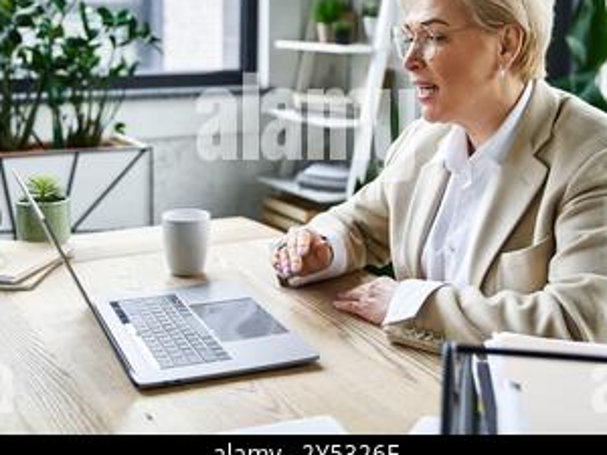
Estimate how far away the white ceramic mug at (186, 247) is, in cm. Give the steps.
Opposite edges: (185, 208), (185, 277)
True span ≈ 12.0 cm
Span in the image = 277 - 208 = 69 px
Focal length ≈ 870 px
Depth = focal length · true span / span in the image = 870 · 12.0 / 69 = 151.3 cm
